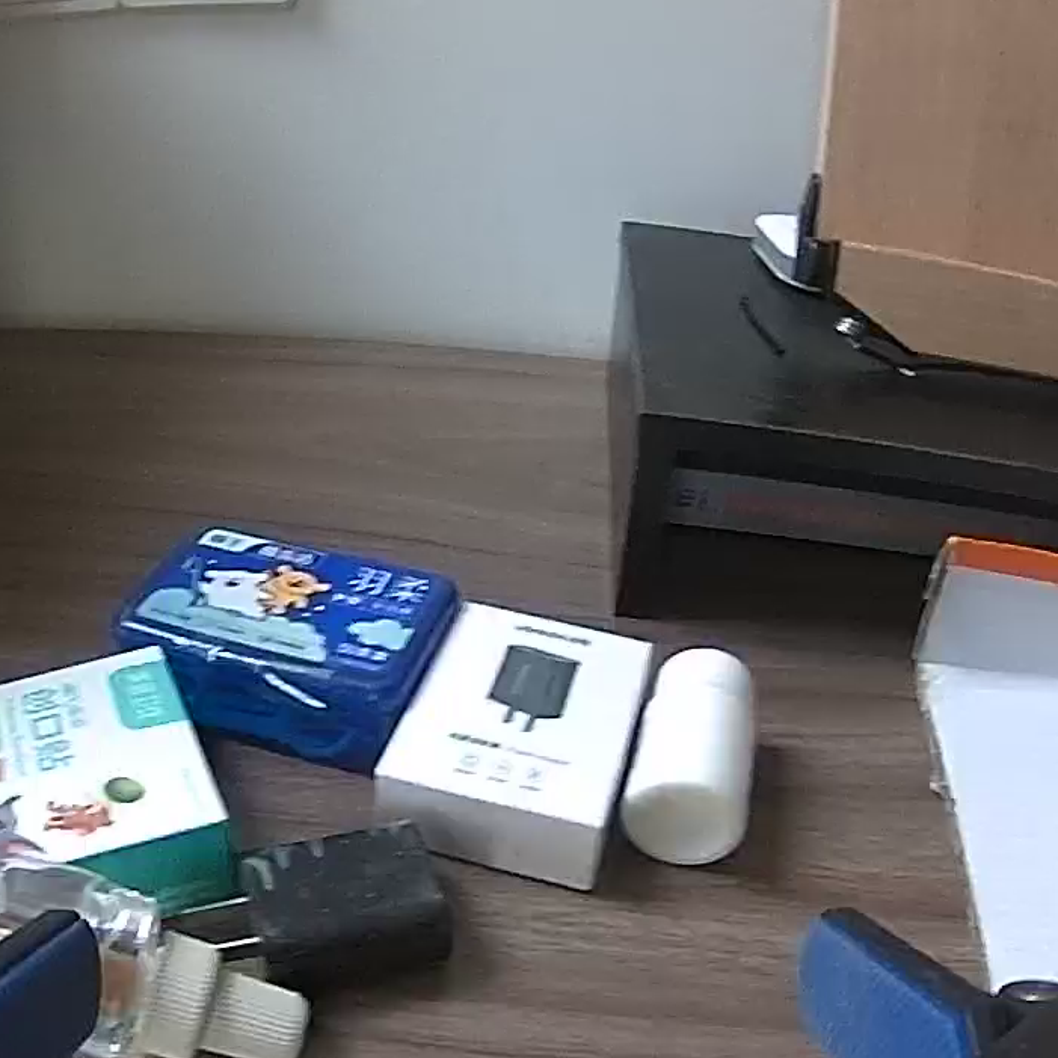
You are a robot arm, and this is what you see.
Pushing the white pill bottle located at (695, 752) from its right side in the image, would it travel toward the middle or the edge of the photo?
The middle.
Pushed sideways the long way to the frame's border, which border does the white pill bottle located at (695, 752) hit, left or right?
Left.
